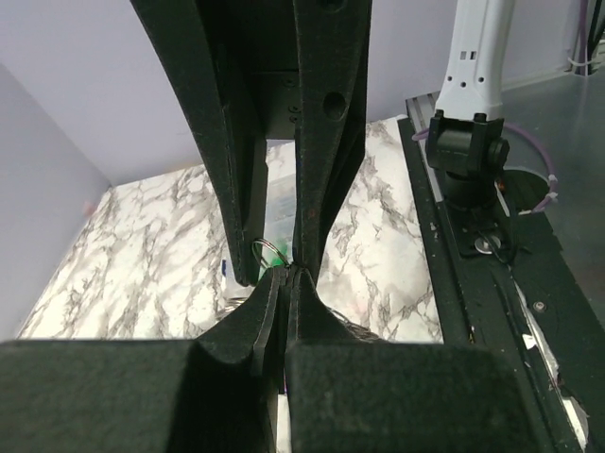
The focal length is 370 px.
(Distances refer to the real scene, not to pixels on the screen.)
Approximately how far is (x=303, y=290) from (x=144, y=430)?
89mm

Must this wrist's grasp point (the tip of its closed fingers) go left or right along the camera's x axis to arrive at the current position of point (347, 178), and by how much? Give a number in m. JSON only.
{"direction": "right", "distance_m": 0.026}

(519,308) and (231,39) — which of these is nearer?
(231,39)

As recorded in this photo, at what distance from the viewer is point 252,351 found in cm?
7.1

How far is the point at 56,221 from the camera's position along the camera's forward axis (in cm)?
77.9

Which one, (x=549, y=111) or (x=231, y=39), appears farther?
(x=549, y=111)

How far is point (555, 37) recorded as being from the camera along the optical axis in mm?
643

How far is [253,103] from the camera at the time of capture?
0.160m

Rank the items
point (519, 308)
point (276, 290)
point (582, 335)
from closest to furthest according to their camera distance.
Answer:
point (276, 290), point (582, 335), point (519, 308)

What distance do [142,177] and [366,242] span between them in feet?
2.122

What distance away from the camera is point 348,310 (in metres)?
0.479

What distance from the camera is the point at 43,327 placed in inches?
25.27

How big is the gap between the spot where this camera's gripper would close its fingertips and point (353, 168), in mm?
59

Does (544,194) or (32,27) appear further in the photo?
(32,27)

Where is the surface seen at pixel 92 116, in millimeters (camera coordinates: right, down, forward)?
(-470, -252, 807)

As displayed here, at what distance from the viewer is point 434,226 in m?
0.529

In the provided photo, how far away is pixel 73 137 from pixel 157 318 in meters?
0.542

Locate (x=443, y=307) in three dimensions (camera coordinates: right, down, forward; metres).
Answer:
(0.167, 0.092, 0.445)

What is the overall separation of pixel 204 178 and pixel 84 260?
29.2 cm

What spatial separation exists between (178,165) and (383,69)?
51.8cm

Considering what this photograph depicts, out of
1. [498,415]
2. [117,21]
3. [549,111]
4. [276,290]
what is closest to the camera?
[498,415]

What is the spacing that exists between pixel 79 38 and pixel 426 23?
639mm

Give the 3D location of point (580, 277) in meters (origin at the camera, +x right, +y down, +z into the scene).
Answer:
(0.311, 0.053, 0.413)

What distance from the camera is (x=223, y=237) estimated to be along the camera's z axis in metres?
0.654

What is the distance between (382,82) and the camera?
73.1 cm

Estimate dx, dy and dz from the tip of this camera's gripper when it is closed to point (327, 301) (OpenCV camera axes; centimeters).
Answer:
(3.6, 7.6, 34.9)

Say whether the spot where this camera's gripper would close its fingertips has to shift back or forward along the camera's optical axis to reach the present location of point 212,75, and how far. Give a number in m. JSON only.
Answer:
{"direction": "back", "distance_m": 0.029}
